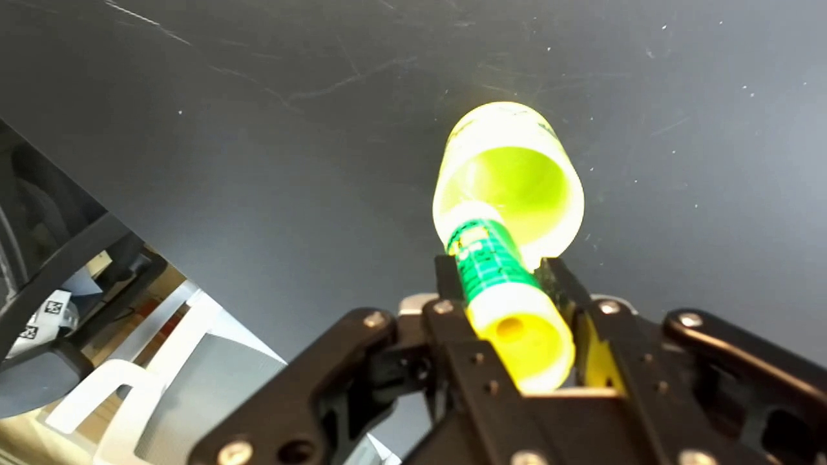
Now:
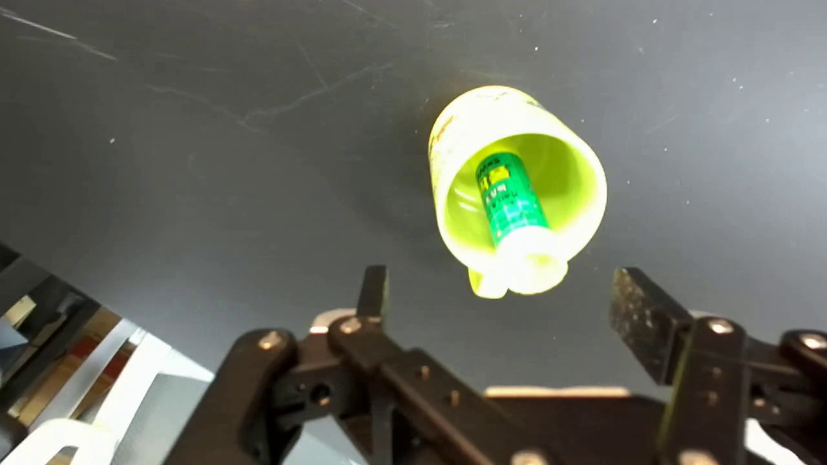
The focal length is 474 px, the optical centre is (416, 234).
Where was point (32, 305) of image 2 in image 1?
[109, 260]
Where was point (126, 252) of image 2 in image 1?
[184, 210]
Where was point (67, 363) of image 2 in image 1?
[132, 321]
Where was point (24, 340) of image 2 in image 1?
[100, 290]
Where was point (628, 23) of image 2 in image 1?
[637, 29]
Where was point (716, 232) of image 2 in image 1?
[724, 237]
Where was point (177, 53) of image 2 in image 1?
[237, 40]
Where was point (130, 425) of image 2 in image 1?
[178, 375]
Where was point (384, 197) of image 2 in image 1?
[404, 178]
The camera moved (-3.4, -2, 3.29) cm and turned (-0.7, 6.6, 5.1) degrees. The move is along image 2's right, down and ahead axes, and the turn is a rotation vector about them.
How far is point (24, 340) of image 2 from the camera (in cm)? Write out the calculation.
In image 1: (100, 290)
Lens distortion: small
Without the rotation = (100, 290) rotated by (0.7, -6.6, -5.1) degrees = (22, 322)
Shift in y = 322 - 340 = -18 px
Pixels from centre = 322 - 234 = 88 px
Depth = (focal length × move down - pixels from centre × move ahead) / shift = (474 × (-2) - 88 × 3.29) / (-18) = (-948 - 289.52) / (-18) = -1237.52 / (-18) = 68.8 cm
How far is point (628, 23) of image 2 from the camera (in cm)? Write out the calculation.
In image 1: (637, 29)
Lens distortion: small
Without the rotation = (637, 29) rotated by (0.7, -6.6, -5.1) degrees = (556, 15)
Shift in x = 556 - 628 = -72 px
Pixels from centre = 556 - 416 = 140 px
Depth = (focal length × move right - pixels from centre × move ahead) / shift = (474 × (-3.4) - 140 × 3.29) / (-72) = (-1611.6 - 460.6) / (-72) = -2072.2 / (-72) = 28.8 cm
